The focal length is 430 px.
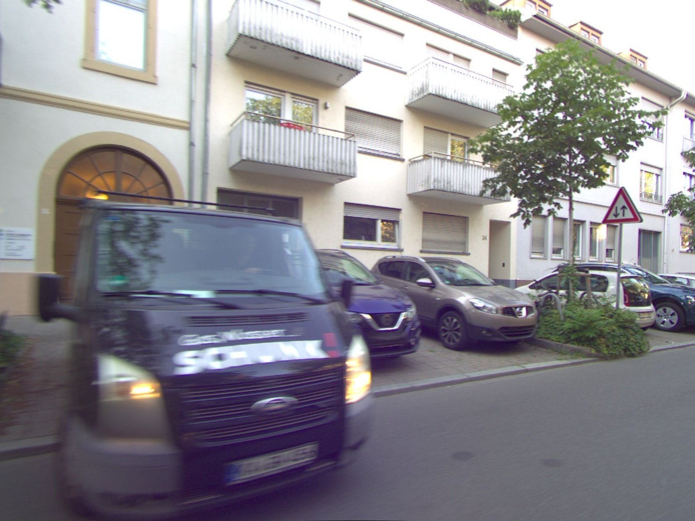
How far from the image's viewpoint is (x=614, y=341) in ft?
25.7

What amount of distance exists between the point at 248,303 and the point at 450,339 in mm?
5499

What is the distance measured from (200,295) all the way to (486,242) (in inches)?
625

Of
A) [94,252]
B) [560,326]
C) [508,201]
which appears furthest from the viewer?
[508,201]

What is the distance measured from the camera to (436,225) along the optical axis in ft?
48.1

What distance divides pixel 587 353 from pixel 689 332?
4.98 metres

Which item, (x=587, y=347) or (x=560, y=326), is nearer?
(x=587, y=347)

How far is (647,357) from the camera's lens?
749 centimetres

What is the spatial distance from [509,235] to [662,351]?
878cm

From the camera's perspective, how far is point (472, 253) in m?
15.4

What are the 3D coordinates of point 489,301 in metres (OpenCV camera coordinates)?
(2.46, 0.69, 7.34)

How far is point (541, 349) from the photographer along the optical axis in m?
7.80

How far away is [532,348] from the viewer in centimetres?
786

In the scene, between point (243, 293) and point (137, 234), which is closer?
point (243, 293)

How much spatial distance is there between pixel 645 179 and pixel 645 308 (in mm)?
16439

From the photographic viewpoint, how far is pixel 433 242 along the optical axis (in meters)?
14.6

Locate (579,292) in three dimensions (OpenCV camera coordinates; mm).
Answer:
(5559, 750, 10091)

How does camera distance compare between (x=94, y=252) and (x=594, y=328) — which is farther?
(x=594, y=328)

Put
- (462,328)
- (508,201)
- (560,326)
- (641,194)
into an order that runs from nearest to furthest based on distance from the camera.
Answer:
(462,328) → (560,326) → (508,201) → (641,194)

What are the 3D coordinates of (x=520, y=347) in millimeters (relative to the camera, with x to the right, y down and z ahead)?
(3199, 1548, 7823)

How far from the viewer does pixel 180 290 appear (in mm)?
2894

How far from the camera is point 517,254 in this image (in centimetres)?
1671

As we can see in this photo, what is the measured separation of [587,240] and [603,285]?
1154cm
